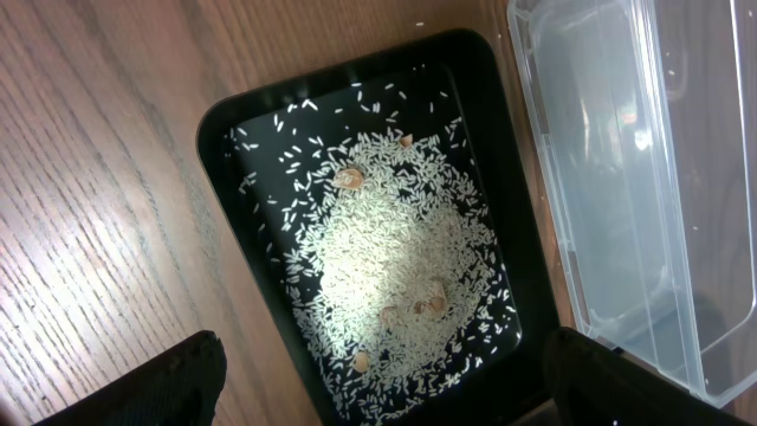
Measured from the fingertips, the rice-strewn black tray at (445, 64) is 23.4cm away.
